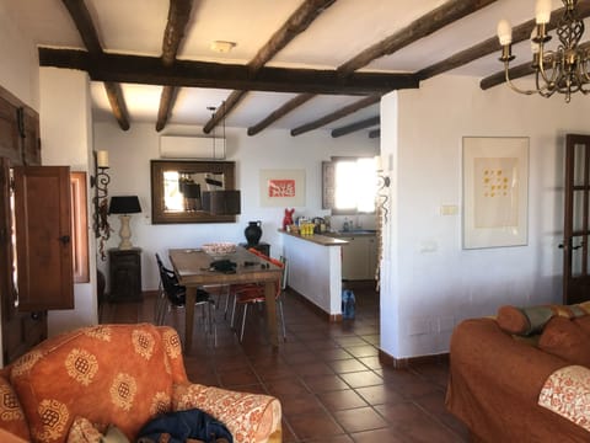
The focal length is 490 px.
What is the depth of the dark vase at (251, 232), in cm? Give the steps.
Edges: (253, 220), (253, 247)
True span ≈ 38.0 cm
Apparent span = 247 - 220 = 27 px
Depth = focal length × true span / apparent span = 490 × 38.0 / 27 = 689.6 cm
